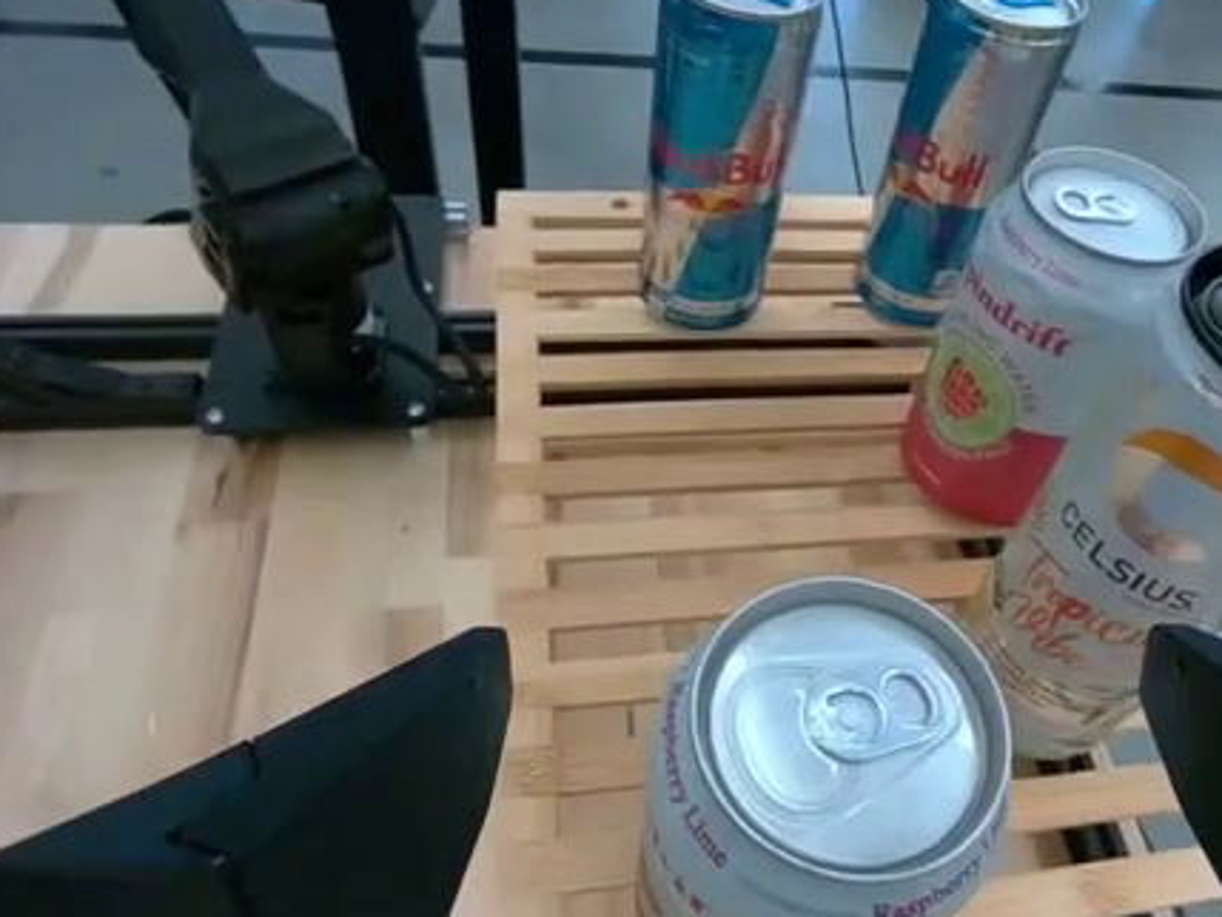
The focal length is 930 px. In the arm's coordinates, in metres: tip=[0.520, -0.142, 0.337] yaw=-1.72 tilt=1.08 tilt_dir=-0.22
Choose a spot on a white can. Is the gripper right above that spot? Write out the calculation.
White can: at (830, 764)
Spot straight below the gripper: (773, 818)
Offset right in the image: about 0.009 m
Offset up in the image: about 0.009 m
Image right, in the arm's axes = (cos(yaw), sin(yaw)) = (cos(-1.72), sin(-1.72)) = (-0.149, -0.989)
Image up, in the arm's axes = (-sin(yaw), cos(yaw)) = (0.989, -0.149)
Move = offset right * image right + offset up * image up = 0.009 * (-0.149, -0.989) + 0.009 * (0.989, -0.149) = (0.008, -0.010) m
New position = tip + move = (0.520, -0.142) + (0.008, -0.010) = (0.528, -0.152) m
Length of the move = sqrt(0.008^2 + (-0.010)^2) = 0.013 m
Lined up (within 0.02 m)? 0.013 < 0.02, so yes
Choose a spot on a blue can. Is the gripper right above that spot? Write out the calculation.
Blue can: at (736, 27)
Spot straight below the gripper: (773, 818)
Offset right in the image: about -0.011 m
Offset up in the image: about 0.238 m
Image right, in the arm's axes = (cos(yaw), sin(yaw)) = (cos(-1.72), sin(-1.72)) = (-0.149, -0.989)
Image up, in the arm's axes = (-sin(yaw), cos(yaw)) = (0.989, -0.149)
Move = offset right * image right + offset up * image up = -0.011 * (-0.149, -0.989) + 0.238 * (0.989, -0.149) = (0.237, -0.025) m
New position = tip + move = (0.520, -0.142) + (0.237, -0.025) = (0.757, -0.167) m
Length of the move = sqrt(0.237^2 + (-0.025)^2) = 0.238 m
Lined up (within 0.02 m)? 0.238 >= 0.02, so no
